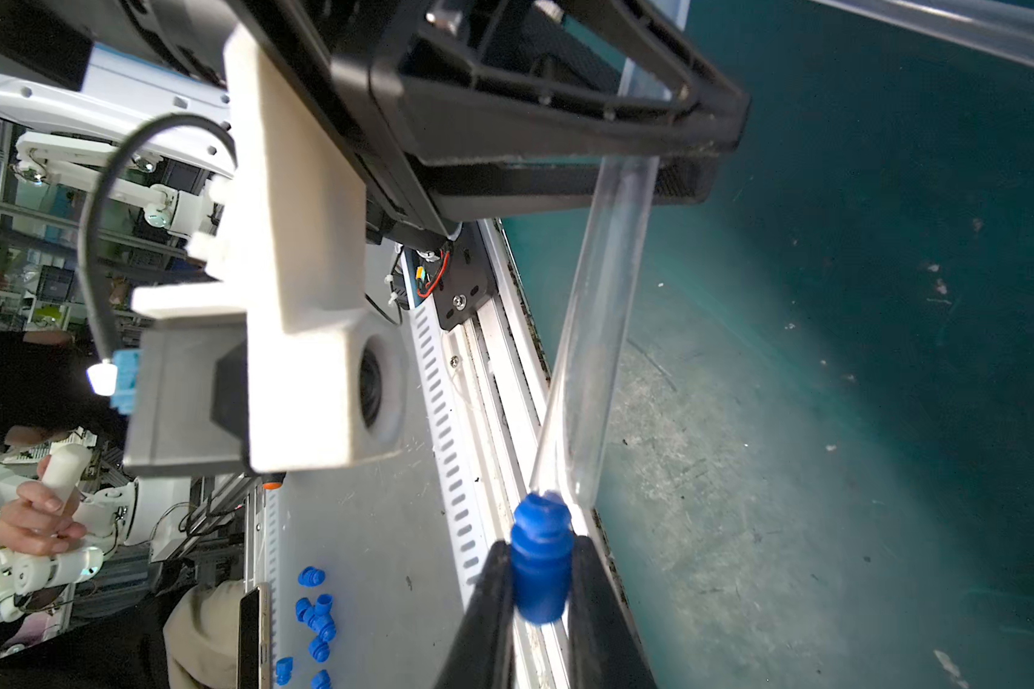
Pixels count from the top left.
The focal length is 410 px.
The distance from the camera to the blue stopper at (541, 533) is 83 millimetres.
The physical width of the blue stopper at (541, 533) comes out to 12 millimetres.
